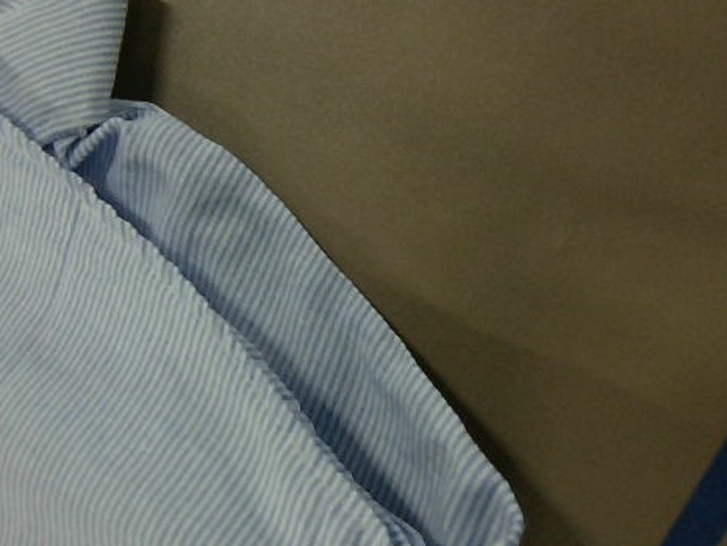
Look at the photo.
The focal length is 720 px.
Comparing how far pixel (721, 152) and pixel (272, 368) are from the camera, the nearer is pixel (721, 152).
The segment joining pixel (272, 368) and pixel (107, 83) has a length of 0.102m.
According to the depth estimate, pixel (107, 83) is 0.219m from the camera.
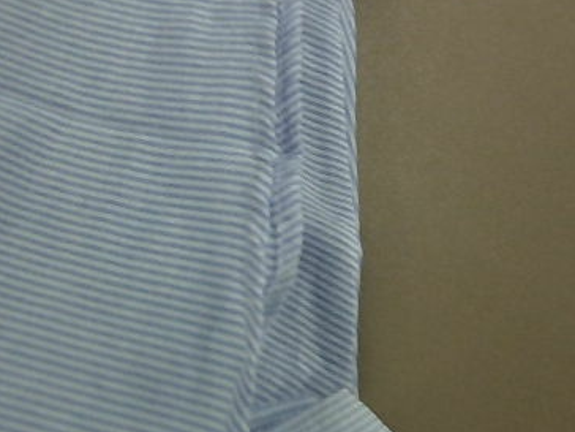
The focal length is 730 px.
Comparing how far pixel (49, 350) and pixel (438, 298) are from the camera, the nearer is pixel (49, 350).
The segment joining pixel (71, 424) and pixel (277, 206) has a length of 0.085m.
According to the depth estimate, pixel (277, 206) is 0.219m from the camera.
